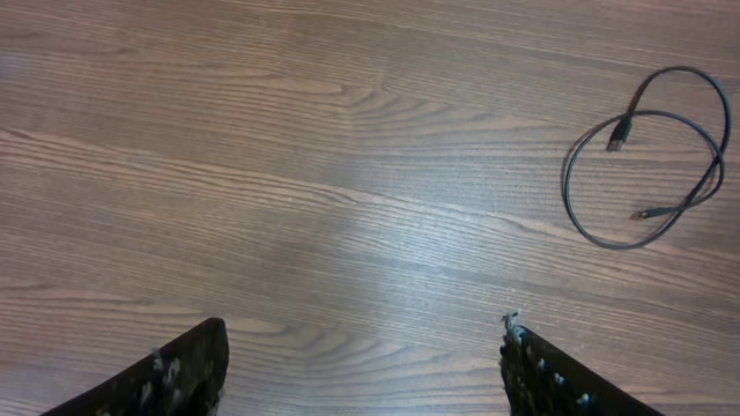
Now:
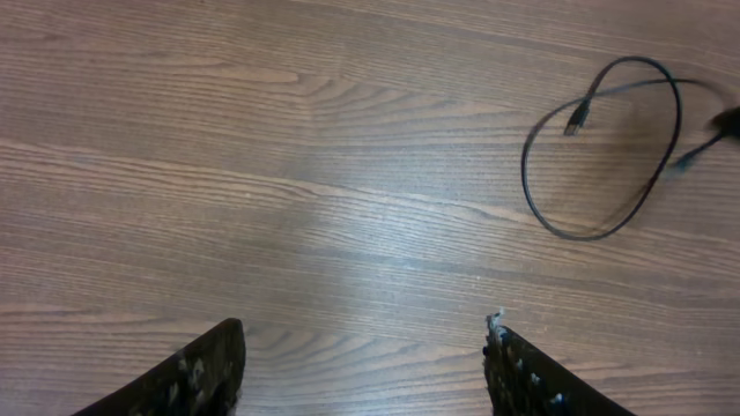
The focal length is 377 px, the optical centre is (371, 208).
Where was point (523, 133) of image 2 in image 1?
[562, 147]
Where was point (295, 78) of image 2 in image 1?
[339, 89]
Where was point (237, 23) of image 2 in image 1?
[287, 38]
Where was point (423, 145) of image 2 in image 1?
[461, 156]
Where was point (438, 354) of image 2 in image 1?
[470, 365]
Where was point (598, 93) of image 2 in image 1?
[641, 108]
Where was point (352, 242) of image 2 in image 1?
[388, 248]
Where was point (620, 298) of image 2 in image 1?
[663, 320]
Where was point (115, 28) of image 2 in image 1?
[177, 42]
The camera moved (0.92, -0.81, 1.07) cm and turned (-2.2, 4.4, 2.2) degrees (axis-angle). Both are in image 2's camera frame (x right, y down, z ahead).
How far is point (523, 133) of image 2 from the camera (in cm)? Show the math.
In image 1: (562, 147)
Lens distortion: small
With the camera's turn undone = (562, 147) rotated by (2.2, -4.4, -2.2) degrees = (525, 128)
Disparity in y = 128 - 133 = -5 px, too small to triangulate
Depth ~ 45.2 cm
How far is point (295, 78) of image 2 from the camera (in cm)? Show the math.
In image 1: (339, 89)
Lens distortion: small
With the camera's turn undone = (339, 89) rotated by (2.2, -4.4, -2.2) degrees = (304, 73)
Disparity in x = 304 - 295 = 9 px, too small to triangulate
Depth ~ 43.1 cm
